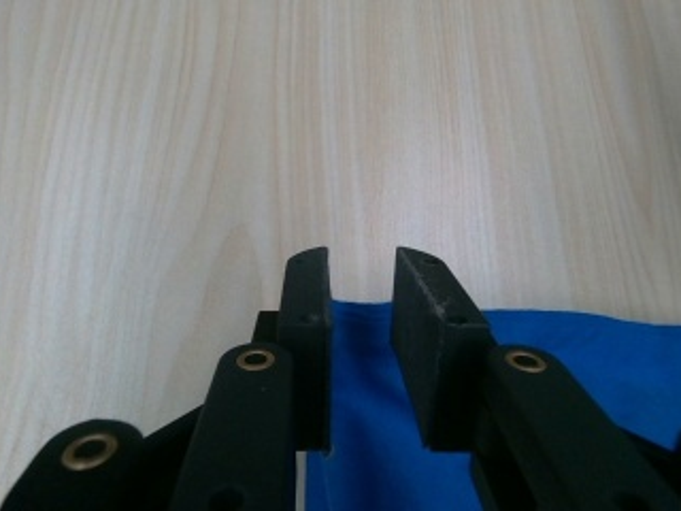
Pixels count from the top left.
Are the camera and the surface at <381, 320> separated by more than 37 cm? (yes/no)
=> No.
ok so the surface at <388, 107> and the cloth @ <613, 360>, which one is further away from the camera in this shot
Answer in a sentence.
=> Out of the surface at <388, 107> and the cloth @ <613, 360>, the one further from the camera is the surface at <388, 107>.
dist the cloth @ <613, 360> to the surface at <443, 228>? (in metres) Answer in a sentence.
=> The Euclidean distance from the cloth @ <613, 360> to the surface at <443, 228> measures 0.078 m.
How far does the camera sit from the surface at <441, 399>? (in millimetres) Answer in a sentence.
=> The distance between the lens and the surface at <441, 399> is 79 mm.
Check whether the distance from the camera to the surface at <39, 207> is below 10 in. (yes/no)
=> Yes.
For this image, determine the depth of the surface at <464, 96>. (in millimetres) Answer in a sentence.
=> The surface at <464, 96> lies at roughly 211 mm from the camera.
